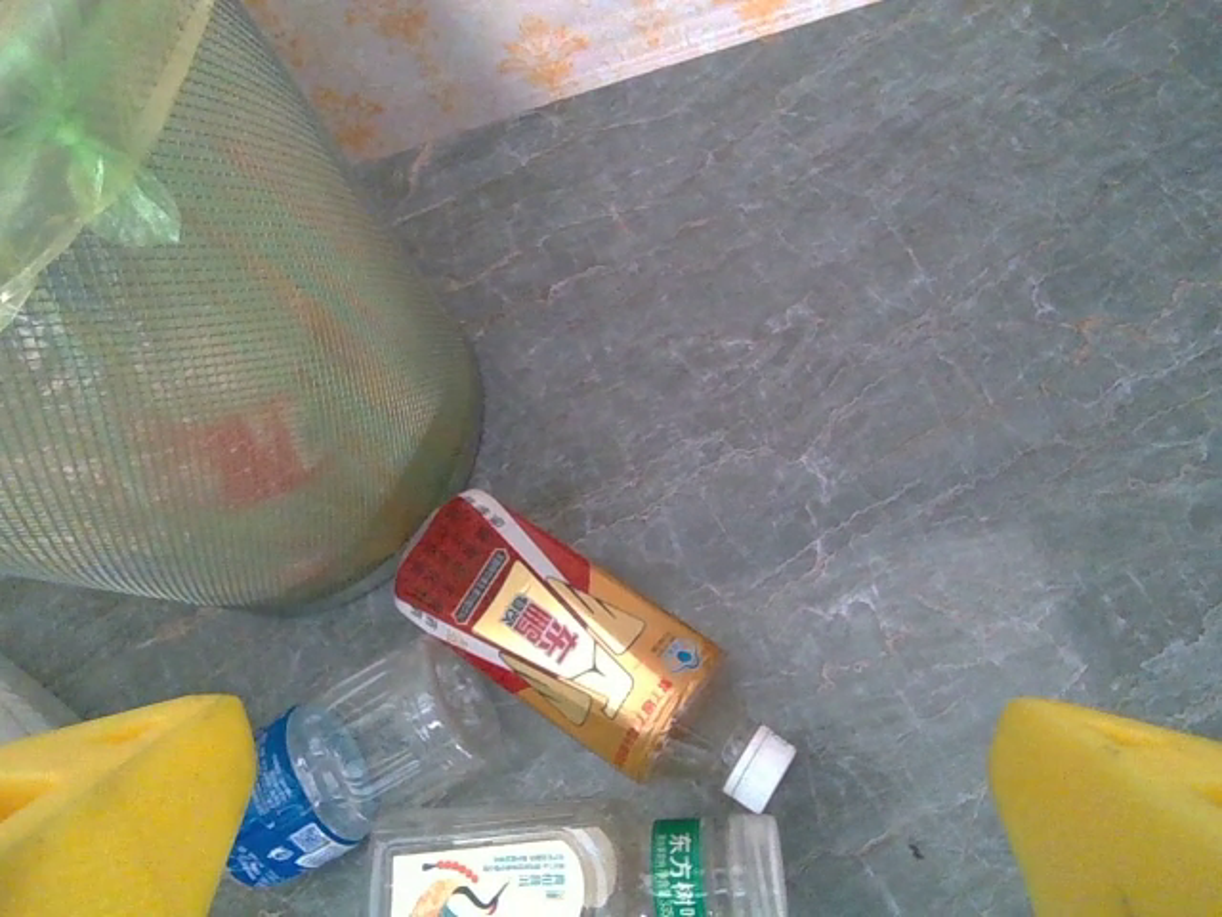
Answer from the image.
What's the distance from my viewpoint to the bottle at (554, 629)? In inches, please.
12
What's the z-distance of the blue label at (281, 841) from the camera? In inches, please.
12
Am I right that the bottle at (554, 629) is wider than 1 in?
Yes.
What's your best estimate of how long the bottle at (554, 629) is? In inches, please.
7
